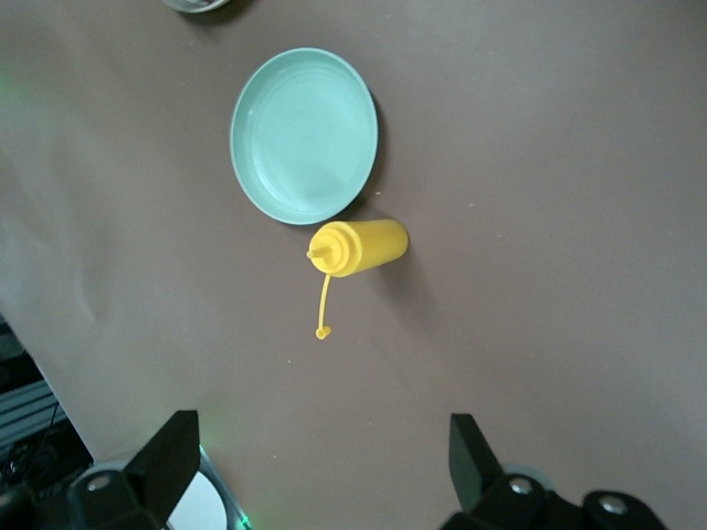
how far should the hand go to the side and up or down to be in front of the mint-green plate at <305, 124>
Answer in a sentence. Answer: Along its own axes, the gripper should go toward the mint-green plate at <305, 124> by 4.7 cm to the left and 18.9 cm up.
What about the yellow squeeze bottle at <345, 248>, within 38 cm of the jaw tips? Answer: Yes.
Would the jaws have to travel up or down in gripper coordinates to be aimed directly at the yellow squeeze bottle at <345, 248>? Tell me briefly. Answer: Move up.
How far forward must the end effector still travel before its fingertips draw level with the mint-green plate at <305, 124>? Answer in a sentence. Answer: Along the gripper's pointing direction, the mint-green plate at <305, 124> lies ahead of the fingertips by 37.3 cm.
